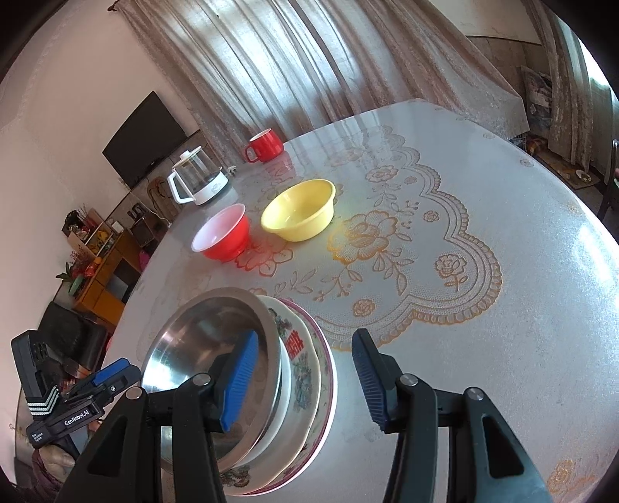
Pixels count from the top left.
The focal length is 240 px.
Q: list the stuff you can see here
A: A metal bowl, plates, a red bowl, a yellow bowl, a red mug, a glass kettle, a TV, curtains and gripper fingers.
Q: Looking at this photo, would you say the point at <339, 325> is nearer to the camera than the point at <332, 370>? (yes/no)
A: No.
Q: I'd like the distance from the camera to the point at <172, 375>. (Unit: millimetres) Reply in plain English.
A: Looks like 207 millimeters.
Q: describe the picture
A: A gripper with blue-padded fingers is over a table with a floral-patterned cover and some dishes, in a room with curtains and a screen on the wall side.
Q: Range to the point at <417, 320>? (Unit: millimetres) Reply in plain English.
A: I'd estimate 186 millimeters.
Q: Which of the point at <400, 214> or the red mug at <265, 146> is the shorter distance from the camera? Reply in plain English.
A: The point at <400, 214> is nearer.
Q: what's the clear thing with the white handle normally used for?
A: Holding or heating water
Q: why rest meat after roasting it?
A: Resting lets the juices settle back into the meat so less runs out when you cut it.
